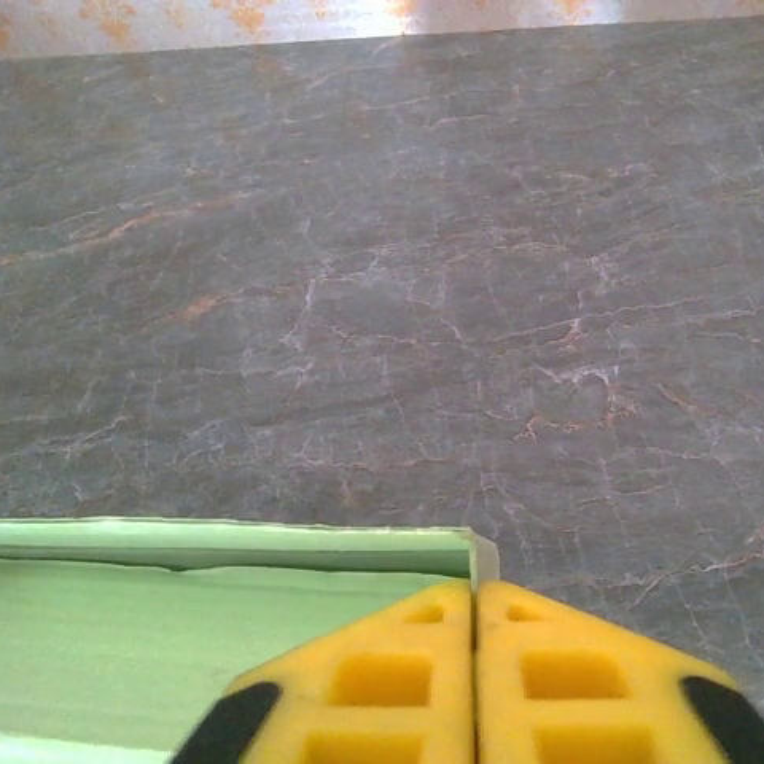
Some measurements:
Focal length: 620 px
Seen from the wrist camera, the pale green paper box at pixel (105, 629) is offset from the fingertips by 7.8 centimetres left.
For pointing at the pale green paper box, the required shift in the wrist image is down.
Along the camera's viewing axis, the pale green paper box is 12.9 centimetres out.
